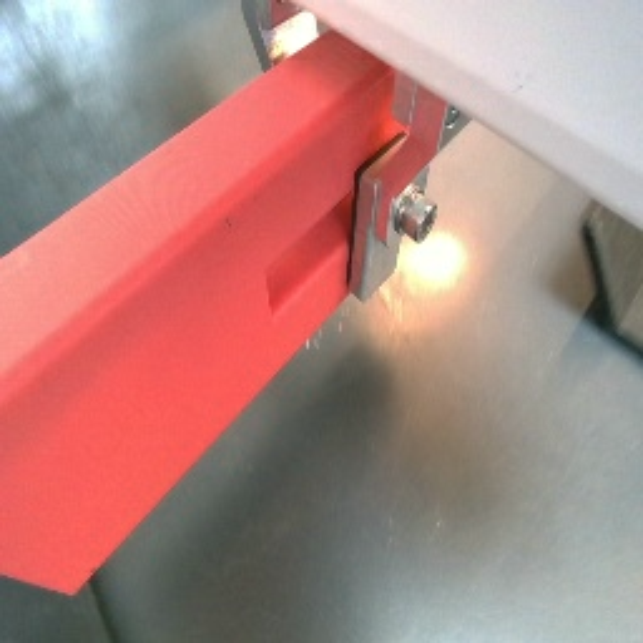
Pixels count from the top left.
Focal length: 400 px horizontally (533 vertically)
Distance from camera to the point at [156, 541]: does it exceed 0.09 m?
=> Yep
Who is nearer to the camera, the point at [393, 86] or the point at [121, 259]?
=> The point at [121, 259]
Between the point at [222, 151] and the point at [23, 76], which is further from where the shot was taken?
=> The point at [23, 76]
